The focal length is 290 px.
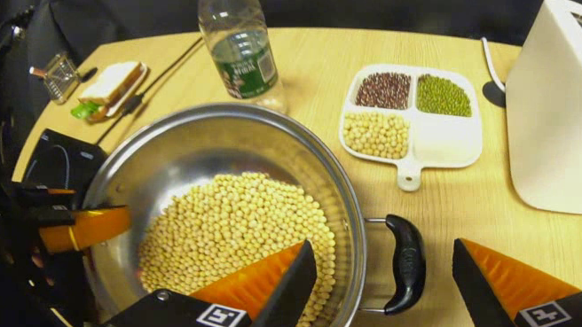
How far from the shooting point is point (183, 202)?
0.955 ft

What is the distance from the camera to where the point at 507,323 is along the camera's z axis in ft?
0.20

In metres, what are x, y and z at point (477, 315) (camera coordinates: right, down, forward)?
(0.071, 0.077, 0.088)

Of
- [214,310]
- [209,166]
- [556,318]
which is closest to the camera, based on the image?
[556,318]

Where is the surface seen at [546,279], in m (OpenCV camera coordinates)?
(0.094, 0.057, 0.073)

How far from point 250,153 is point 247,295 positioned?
0.19 m

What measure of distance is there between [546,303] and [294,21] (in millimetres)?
671

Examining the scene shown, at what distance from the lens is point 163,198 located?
293 millimetres

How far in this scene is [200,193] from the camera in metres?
0.29

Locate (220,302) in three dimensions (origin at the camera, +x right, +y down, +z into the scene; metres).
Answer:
(-0.031, 0.059, 0.098)

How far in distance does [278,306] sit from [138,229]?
23.9 cm

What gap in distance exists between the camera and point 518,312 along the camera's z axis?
5.8cm

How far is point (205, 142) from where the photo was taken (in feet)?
0.93

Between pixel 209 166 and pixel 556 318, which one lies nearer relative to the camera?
pixel 556 318

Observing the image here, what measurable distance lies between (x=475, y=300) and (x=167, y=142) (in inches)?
11.22

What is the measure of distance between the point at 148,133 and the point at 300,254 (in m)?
0.21

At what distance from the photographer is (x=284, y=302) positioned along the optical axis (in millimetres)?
107

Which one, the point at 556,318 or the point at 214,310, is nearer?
the point at 556,318

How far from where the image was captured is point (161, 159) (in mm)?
284

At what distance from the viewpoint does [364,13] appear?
1.712 ft

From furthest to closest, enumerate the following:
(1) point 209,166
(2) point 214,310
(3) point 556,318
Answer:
1. (1) point 209,166
2. (2) point 214,310
3. (3) point 556,318
